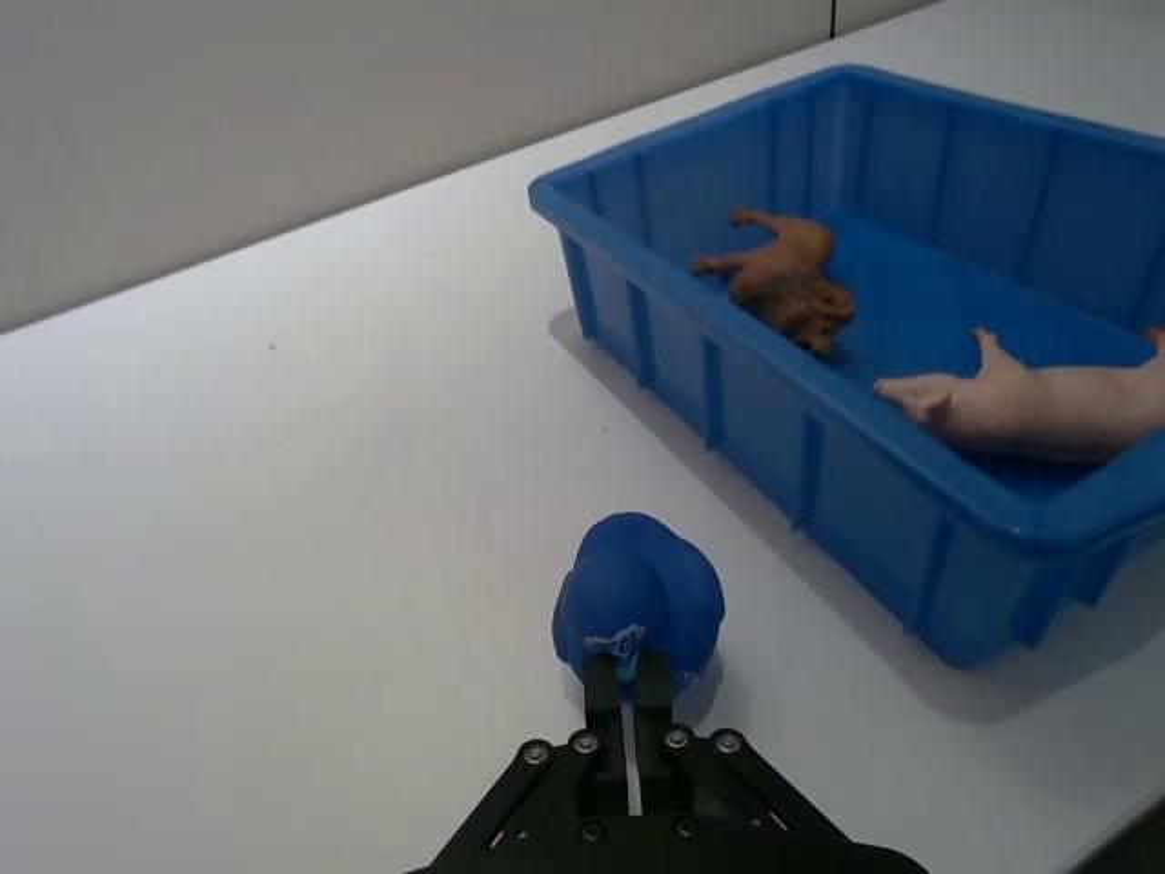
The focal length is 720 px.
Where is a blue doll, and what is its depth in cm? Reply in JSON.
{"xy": [639, 598], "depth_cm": 16.7}
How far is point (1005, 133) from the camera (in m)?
0.276
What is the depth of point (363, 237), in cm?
42.1
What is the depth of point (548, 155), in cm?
48.3
